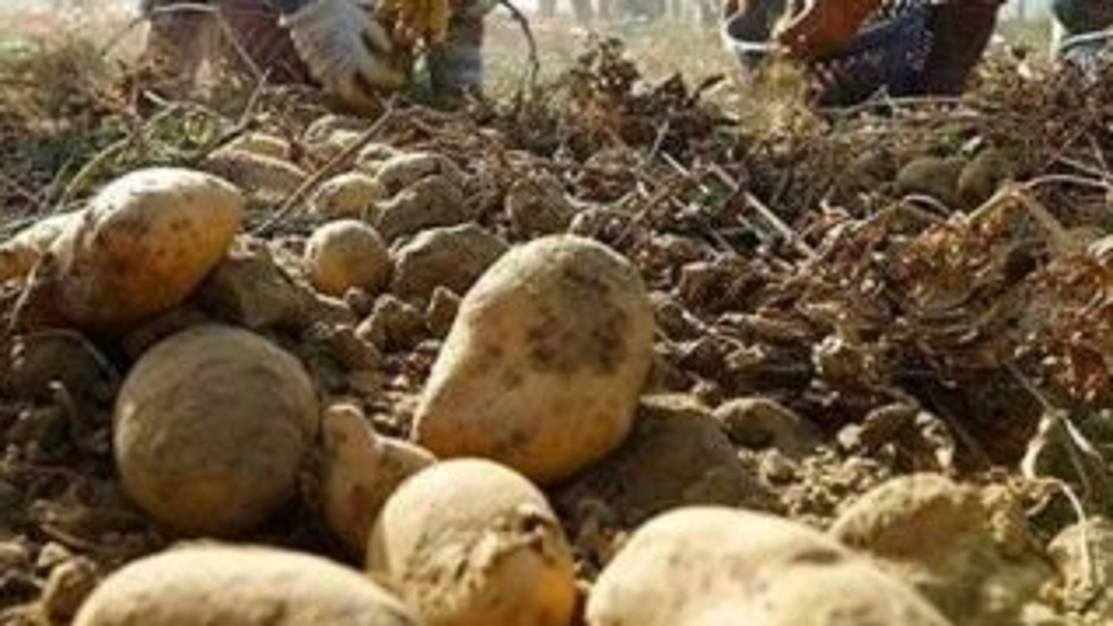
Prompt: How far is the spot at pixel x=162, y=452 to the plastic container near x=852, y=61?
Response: 1.91 meters

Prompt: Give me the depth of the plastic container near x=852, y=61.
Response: 3.06 meters

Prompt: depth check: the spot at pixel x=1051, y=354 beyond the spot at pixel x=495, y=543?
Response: yes

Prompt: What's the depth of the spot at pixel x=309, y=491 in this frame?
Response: 1.36 meters

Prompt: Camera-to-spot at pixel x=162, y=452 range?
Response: 1.34 meters

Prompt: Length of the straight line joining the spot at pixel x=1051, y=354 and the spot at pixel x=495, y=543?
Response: 0.62 meters

